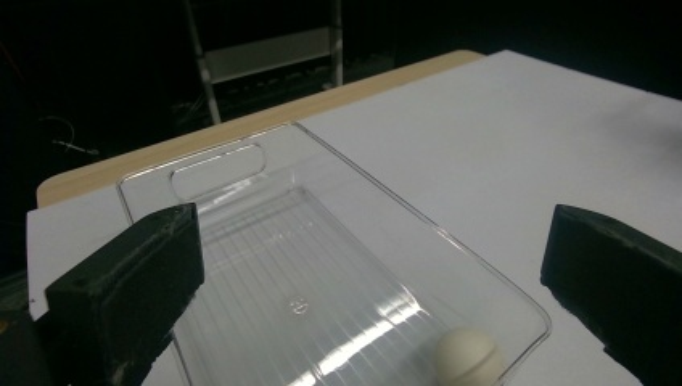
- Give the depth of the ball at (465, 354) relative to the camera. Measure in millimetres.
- 190 mm.
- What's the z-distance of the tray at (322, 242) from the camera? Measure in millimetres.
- 311 mm.
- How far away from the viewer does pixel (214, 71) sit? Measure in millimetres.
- 1699 mm.
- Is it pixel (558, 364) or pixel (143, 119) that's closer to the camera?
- Pixel (558, 364).
